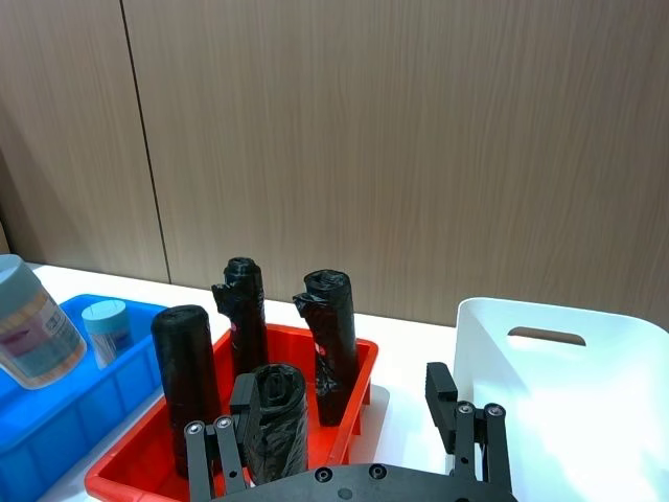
The range from the camera to pixel (229, 361) is 47 centimeters.
The distance from the camera to the white box seen at (564, 408) is 45 centimeters.
Between pixel (94, 460) and pixel (386, 477), the one lying at greater depth is pixel (94, 460).
The range from the camera to pixel (230, 188) is 66 centimeters.
